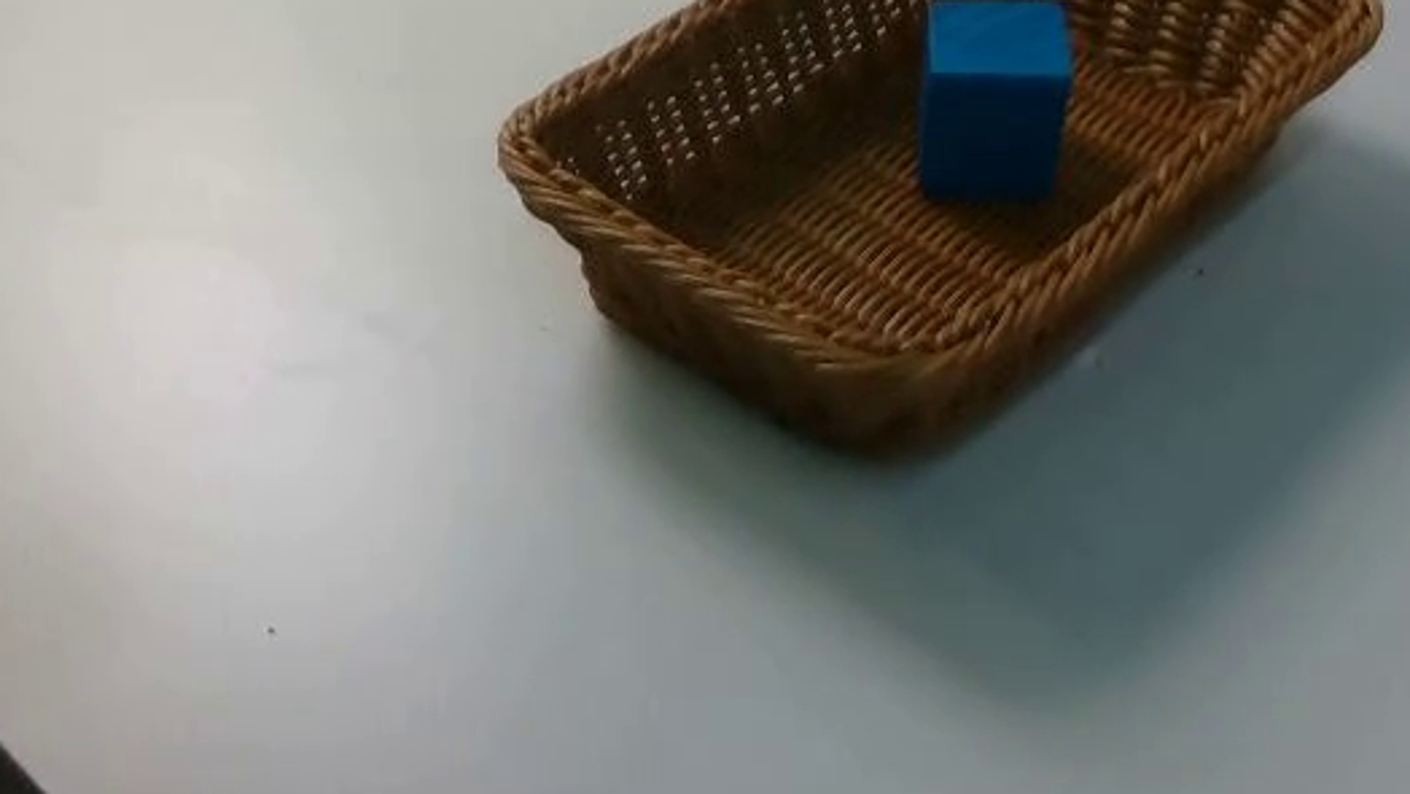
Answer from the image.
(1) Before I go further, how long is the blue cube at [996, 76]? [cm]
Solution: 7.3
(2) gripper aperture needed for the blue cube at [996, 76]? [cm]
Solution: 5.2
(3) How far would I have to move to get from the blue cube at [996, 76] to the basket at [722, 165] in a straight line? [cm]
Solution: 11.1
